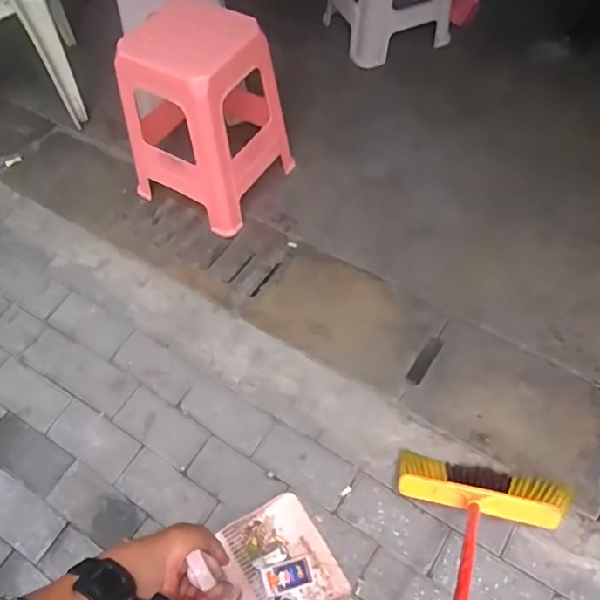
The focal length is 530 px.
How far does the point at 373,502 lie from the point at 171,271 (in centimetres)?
81.6

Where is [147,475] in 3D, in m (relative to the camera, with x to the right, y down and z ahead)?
(-0.375, 0.434, 1.263)

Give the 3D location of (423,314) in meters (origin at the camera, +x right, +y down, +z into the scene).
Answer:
(0.324, 0.041, 1.405)

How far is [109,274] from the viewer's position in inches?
58.81

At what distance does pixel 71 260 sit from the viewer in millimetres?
1514

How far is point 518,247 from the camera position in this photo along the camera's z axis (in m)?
1.565

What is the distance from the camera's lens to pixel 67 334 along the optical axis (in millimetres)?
1431

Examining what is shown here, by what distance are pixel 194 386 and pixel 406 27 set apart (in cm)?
147.1

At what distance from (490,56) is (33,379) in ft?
5.860

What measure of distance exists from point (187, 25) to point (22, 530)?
4.197 feet

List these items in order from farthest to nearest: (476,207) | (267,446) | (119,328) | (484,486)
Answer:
(476,207) → (119,328) → (267,446) → (484,486)

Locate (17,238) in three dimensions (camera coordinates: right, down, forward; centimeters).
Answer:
(-82.7, -17.7, 155.0)

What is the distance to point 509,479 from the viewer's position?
114.7 cm

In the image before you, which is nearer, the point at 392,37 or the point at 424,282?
the point at 424,282

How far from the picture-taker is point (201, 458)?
4.201 ft

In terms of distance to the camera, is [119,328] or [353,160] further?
[353,160]

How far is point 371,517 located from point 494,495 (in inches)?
10.71

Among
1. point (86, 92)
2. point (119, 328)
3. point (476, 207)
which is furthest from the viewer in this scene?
point (86, 92)

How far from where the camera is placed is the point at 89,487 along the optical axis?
4.116ft

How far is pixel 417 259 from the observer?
150.8 cm

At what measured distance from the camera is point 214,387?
136.3 centimetres

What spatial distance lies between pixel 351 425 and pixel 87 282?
2.724 ft

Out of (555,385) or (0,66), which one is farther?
(0,66)
